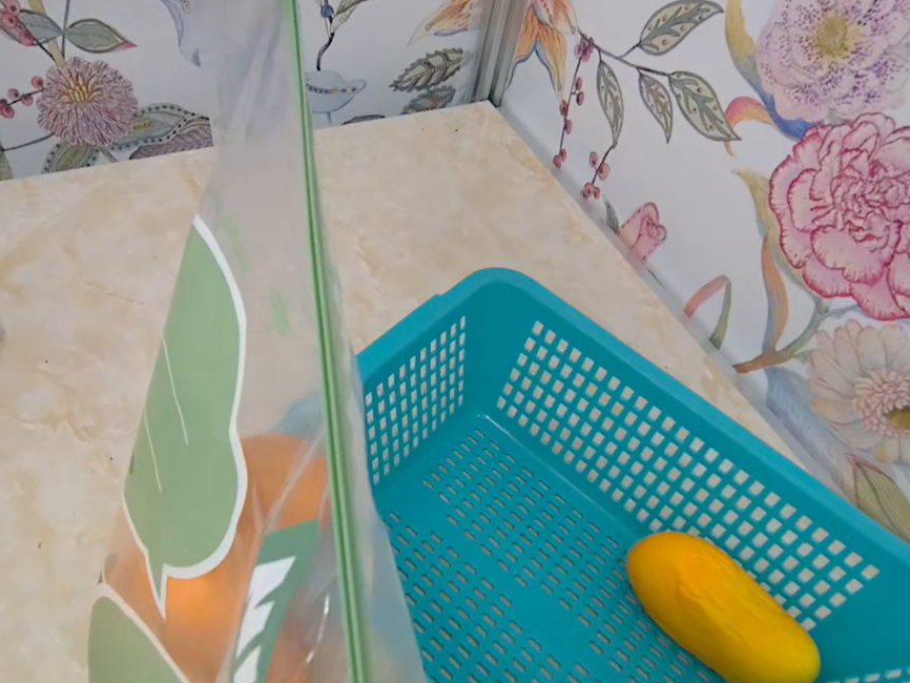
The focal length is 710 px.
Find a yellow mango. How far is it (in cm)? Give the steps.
Position in the image: (704, 602)
Endpoints: (688, 650), (756, 581)
Size in pixels = sqrt((756 - 688)^2 + (650 - 581)^2) = 97 px
Physical size: about 5.7 cm
Depth = focal length * physical size / size in pixels = 710 * 5.7 / 97 = 41.7 cm
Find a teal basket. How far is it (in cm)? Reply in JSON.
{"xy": [543, 449], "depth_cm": 52.5}
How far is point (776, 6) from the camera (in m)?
0.522
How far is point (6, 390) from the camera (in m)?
0.510
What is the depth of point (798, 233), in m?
0.554
